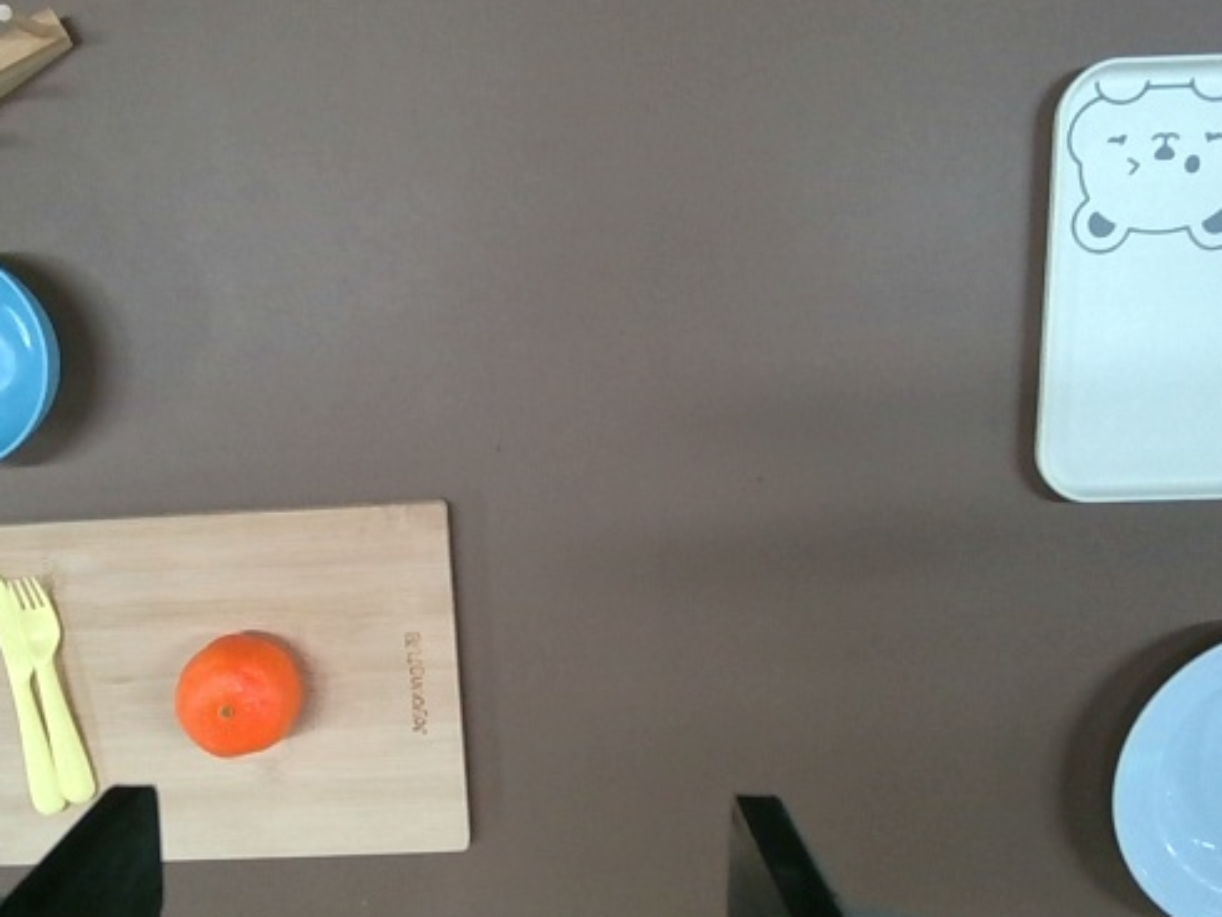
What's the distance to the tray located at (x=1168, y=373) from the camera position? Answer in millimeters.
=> Roughly 596 millimeters
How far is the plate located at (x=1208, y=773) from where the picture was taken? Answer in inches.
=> Roughly 25.0 inches
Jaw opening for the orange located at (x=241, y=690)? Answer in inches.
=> Roughly 3.0 inches
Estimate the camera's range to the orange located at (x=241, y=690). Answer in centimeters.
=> Roughly 57.9 centimeters
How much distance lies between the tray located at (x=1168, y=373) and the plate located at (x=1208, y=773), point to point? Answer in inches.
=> Roughly 10.6 inches
